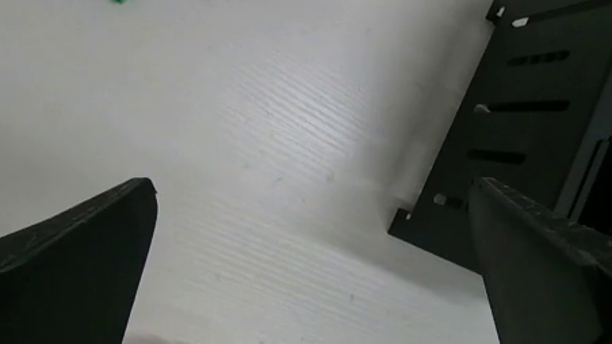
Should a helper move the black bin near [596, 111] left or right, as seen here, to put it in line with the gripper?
left
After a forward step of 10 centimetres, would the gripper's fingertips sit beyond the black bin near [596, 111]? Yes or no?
yes
